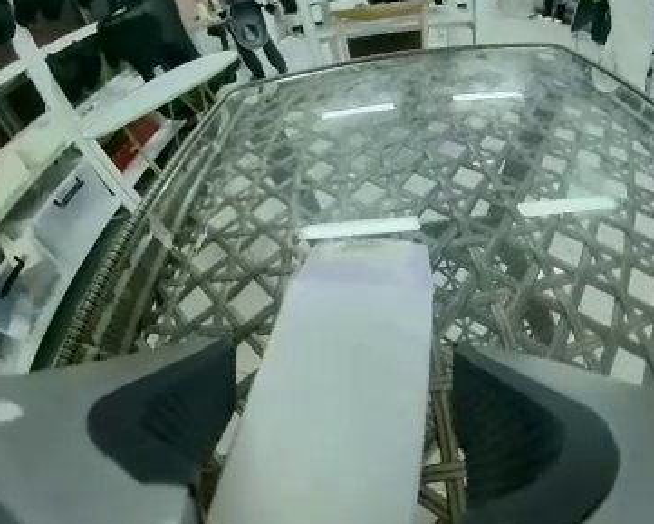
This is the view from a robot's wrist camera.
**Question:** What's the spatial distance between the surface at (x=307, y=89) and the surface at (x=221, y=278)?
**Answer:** 12.4 inches.

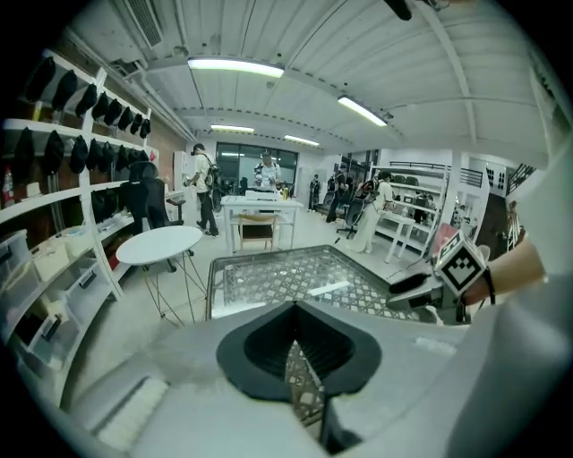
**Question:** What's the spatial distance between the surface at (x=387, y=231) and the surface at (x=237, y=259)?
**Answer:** 139.2 inches.

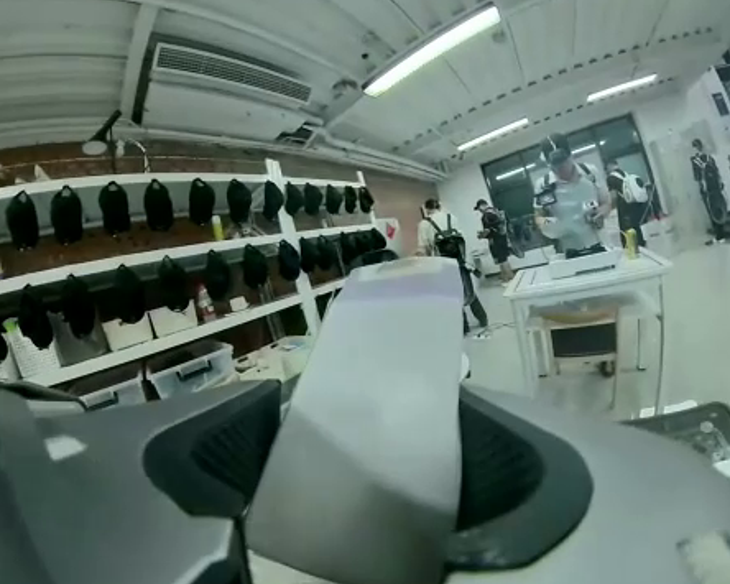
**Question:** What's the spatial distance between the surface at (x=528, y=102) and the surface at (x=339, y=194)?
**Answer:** 127.8 inches.

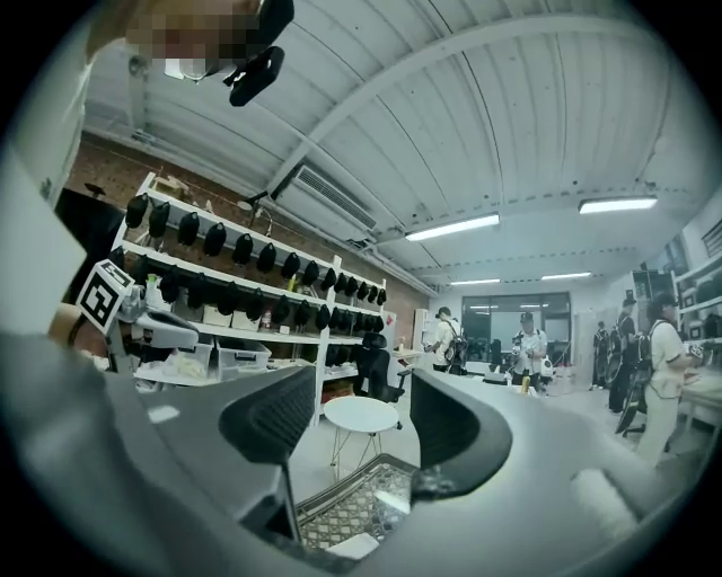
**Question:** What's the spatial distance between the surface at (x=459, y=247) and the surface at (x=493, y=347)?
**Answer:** 118.8 inches.

